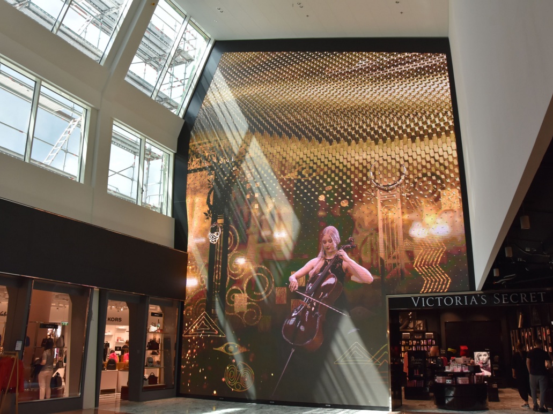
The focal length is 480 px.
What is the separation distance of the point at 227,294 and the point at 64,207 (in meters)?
4.26

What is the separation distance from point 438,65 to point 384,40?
155 cm

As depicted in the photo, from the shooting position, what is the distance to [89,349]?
10.1m

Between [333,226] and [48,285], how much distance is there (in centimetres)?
604

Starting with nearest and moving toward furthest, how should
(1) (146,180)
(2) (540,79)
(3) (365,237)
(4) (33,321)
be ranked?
(2) (540,79)
(4) (33,321)
(3) (365,237)
(1) (146,180)

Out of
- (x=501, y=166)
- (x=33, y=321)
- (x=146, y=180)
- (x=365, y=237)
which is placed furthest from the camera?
(x=146, y=180)

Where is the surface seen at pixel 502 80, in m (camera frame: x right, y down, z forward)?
(1.42, -0.79, 2.98)

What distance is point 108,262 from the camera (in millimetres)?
10510

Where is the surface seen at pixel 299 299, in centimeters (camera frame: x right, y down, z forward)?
(53, 211, 1102)

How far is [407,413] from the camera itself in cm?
925

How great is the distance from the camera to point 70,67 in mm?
10295

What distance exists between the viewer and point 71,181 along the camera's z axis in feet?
33.1

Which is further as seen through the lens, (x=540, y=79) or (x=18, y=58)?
(x=18, y=58)

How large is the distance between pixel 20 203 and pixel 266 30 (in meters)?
7.27

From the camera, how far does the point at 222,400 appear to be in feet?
37.1

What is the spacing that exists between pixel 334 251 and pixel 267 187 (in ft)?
7.93

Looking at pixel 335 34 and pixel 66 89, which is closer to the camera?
pixel 66 89

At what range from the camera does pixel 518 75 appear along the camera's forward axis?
2412 millimetres

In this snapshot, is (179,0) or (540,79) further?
(179,0)

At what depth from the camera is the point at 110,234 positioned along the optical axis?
10.7 m

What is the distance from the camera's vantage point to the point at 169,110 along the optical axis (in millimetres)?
13053

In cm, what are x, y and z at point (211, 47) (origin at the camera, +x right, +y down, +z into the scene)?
(-184, -450, 1359)

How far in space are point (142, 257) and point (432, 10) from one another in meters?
8.61
